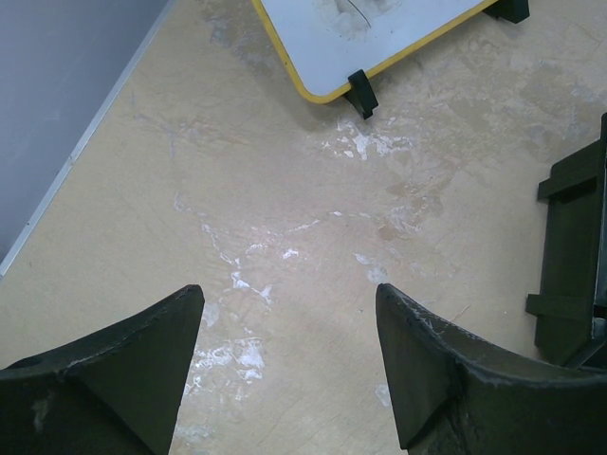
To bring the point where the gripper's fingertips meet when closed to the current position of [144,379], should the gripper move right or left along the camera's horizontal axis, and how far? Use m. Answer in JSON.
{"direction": "left", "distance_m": 0.033}

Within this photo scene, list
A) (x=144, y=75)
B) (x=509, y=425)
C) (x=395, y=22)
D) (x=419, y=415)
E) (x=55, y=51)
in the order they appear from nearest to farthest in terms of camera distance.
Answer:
(x=509, y=425) → (x=419, y=415) → (x=395, y=22) → (x=55, y=51) → (x=144, y=75)

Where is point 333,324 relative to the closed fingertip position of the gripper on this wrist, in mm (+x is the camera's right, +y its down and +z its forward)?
(28, 51, 149)

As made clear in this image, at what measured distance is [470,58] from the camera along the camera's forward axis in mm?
318

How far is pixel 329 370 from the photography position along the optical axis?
293 millimetres

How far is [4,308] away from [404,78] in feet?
1.340

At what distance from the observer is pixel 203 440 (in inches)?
11.58

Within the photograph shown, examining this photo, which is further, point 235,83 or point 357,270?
point 235,83

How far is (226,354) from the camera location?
301 mm

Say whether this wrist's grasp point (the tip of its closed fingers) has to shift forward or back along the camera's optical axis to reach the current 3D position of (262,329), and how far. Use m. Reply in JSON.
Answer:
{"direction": "forward", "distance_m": 0.153}

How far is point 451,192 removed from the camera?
303mm

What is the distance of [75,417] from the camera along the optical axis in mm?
65

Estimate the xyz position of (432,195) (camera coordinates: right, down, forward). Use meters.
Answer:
(0.103, -0.029, 0.304)

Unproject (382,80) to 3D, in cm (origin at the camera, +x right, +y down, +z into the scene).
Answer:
(6.5, -13.2, 32.2)

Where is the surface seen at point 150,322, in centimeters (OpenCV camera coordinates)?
(-4.2, 2.5, 9.9)

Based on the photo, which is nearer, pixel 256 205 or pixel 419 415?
pixel 419 415

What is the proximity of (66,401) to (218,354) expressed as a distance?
252 millimetres

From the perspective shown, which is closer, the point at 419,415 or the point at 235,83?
the point at 419,415

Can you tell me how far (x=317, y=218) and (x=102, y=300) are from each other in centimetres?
19.9

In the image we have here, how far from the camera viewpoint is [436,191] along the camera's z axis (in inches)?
11.98

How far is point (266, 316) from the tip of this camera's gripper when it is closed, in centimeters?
16.3

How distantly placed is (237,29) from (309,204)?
181mm

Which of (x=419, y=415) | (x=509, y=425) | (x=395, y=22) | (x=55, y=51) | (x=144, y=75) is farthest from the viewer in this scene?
(x=144, y=75)

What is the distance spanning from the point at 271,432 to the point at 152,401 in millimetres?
224

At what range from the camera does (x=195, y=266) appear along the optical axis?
314mm

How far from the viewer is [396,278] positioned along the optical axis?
0.977 feet

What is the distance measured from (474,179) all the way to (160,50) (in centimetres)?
30.8
